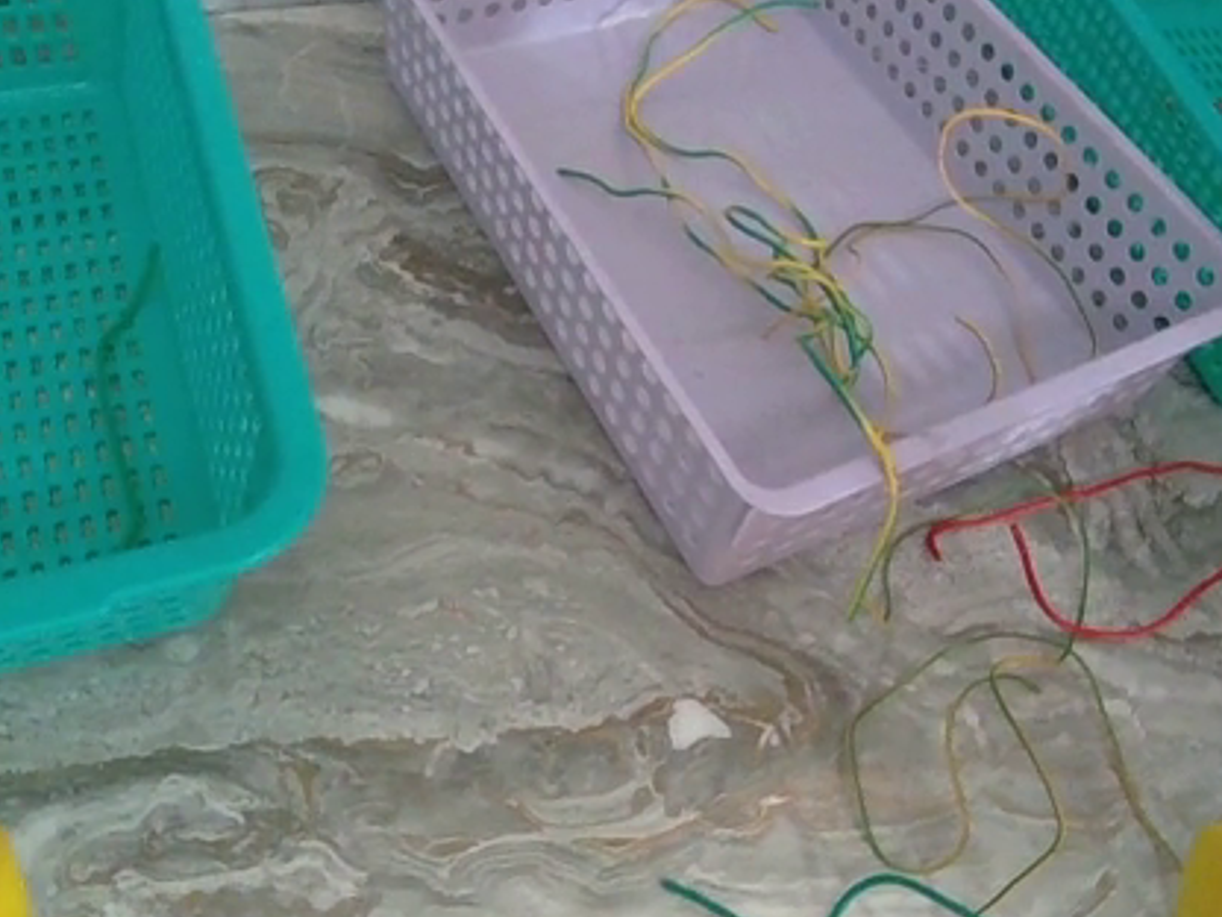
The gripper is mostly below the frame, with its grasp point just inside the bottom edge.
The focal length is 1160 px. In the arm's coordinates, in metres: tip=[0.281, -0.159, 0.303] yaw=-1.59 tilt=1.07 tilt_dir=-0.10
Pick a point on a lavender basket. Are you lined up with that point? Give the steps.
Lavender basket: at (509, 221)
Spot straight below the gripper: below the picture
Gap right in the picture ≈ -0.001 m
Gap up in the picture ≈ 0.325 m
Picture right, in the arm's axes = (cos(yaw), sin(yaw)) = (cos(-1.59), sin(-1.59)) = (-0.019, -1.000)
Picture up, in the arm's axes = (-sin(yaw), cos(yaw)) = (1.000, -0.019)
Move = gap right * picture right + gap up * picture up = -0.001 * (-0.019, -1.000) + 0.325 * (1.000, -0.019) = (0.325, -0.005) m
Goal = tip + move = (0.281, -0.159) + (0.325, -0.005) = (0.606, -0.164) m
Distance to move = sqrt(0.325^2 + (-0.005)^2) = 0.325 m
Lined up (within 0.02 m)? 0.325 >= 0.02, so no
